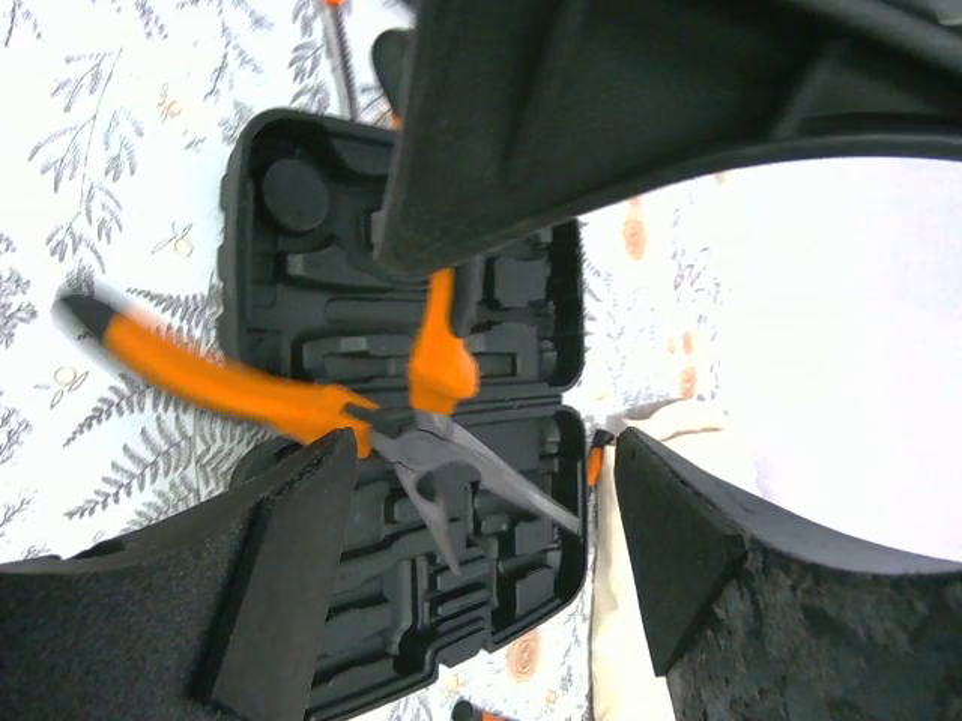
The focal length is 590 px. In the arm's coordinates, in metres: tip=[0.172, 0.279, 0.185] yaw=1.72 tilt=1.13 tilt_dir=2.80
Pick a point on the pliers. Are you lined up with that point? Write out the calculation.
Pliers: pixel (418, 442)
Spot straight below the gripper: (421, 436)
Error right in the image ≈ 0.002 m
Error up in the image ≈ -0.001 m
Image right, in the arm's axes = (cos(yaw), sin(yaw)) = (cos(1.72), sin(1.72)) = (-0.149, 0.989)
Image up, in the arm's axes = (-sin(yaw), cos(yaw)) = (-0.989, -0.149)
Move = error right × image right + error up × image up = 0.002 × (-0.149, 0.989) + (-0.001) × (-0.989, -0.149) = (0.001, 0.002) m
Goal = tip + move = (0.172, 0.279) + (0.001, 0.002) = (0.173, 0.281) m
Distance to move = √(0.001² + 0.002²) = 0.002 m
Lined up (within 0.02 m)? 0.002 < 0.02, so yes
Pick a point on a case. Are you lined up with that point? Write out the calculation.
Case: pixel (311, 311)
Spot straight below the gripper: (421, 436)
Error right in the image ≈ 0.042 m (measured parallel to the ground, though from here the point appears left of the landing spot)
Error up in the image ≈ 0.055 m
Image right, in the arm's axes = (cos(yaw), sin(yaw)) = (cos(1.72), sin(1.72)) = (-0.149, 0.989)
Image up, in the arm's axes = (-sin(yaw), cos(yaw)) = (-0.989, -0.149)
Move = error right × image right + error up × image up = 0.042 × (-0.149, 0.989) + 0.055 × (-0.989, -0.149) = (-0.061, 0.033) m
Goal = tip + move = (0.172, 0.279) + (-0.061, 0.033) = (0.111, 0.312) m
Distance to move = √((-0.061)² + 0.033²) = 0.069 m
Lined up (within 0.02 m)? 0.069 ≥ 0.02, so no
